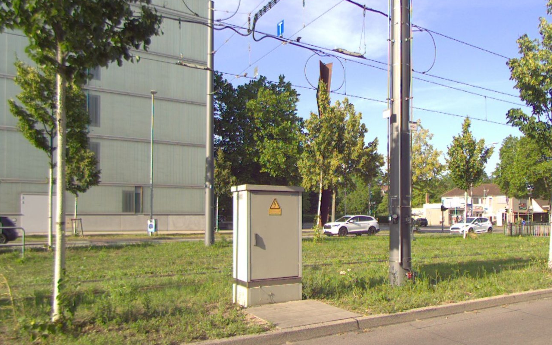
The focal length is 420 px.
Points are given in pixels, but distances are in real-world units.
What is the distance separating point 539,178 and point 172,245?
70901 mm

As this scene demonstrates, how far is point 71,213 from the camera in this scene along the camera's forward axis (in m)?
33.6

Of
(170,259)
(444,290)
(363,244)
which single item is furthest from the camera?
(363,244)

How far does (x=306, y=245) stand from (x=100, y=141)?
974 inches

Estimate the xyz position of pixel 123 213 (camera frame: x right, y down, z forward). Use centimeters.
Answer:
(-1238, 324, 3531)

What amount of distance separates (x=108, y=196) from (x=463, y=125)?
2695 centimetres

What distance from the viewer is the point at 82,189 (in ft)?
112

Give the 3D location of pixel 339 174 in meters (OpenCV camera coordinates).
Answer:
(5.36, 0.14, 35.68)

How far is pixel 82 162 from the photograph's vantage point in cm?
2825

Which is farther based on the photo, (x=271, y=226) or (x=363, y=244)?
(x=363, y=244)

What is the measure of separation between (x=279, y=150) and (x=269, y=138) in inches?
148

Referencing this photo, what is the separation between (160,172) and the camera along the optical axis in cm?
3713

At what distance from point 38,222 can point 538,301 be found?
34.0 metres

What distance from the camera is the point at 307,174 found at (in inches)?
1523

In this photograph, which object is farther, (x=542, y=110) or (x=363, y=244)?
(x=363, y=244)

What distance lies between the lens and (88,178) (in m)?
30.0

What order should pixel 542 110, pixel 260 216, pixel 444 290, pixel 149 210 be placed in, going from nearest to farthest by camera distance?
pixel 260 216 < pixel 444 290 < pixel 542 110 < pixel 149 210

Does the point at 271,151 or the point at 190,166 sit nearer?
the point at 190,166

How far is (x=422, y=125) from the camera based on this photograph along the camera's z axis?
42.7 metres

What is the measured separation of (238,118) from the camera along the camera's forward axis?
42.7 m

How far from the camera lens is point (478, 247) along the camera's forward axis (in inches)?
603

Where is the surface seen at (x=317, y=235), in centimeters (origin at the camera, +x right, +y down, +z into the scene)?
(187, 270, 1850)

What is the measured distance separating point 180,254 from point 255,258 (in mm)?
8056
